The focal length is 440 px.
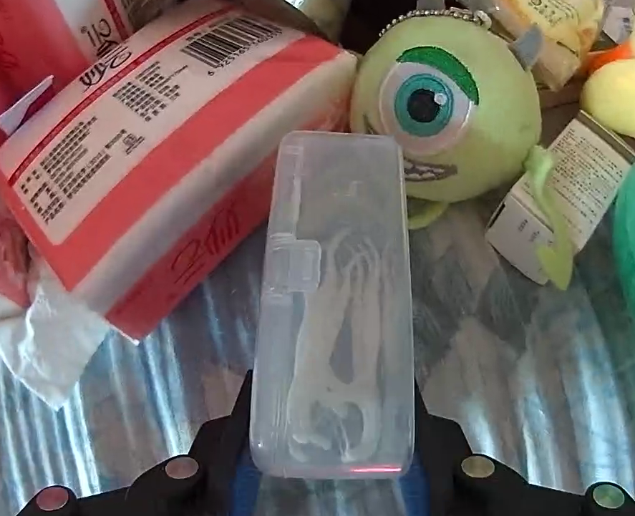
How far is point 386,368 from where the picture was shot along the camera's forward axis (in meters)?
0.084

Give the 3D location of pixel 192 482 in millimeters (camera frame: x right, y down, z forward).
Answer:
(-22, 39, 69)

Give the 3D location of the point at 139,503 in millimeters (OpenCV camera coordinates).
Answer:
(-30, 41, 61)

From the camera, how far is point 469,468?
2.81 inches

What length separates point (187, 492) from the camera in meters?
0.067

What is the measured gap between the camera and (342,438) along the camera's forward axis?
78 millimetres

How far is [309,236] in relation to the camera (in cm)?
9.7

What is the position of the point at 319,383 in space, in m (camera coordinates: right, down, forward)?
(0.000, 0.024, 0.082)

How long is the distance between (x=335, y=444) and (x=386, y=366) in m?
0.018

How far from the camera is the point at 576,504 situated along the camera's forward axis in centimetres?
6.2

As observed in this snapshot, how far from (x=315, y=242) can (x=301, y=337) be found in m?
0.021

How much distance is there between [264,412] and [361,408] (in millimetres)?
18

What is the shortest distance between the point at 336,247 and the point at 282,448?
43mm

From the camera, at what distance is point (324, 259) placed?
0.094 metres

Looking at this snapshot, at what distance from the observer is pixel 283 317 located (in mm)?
89

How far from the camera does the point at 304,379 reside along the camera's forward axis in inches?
3.26

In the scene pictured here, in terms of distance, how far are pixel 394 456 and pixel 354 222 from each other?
0.167ft
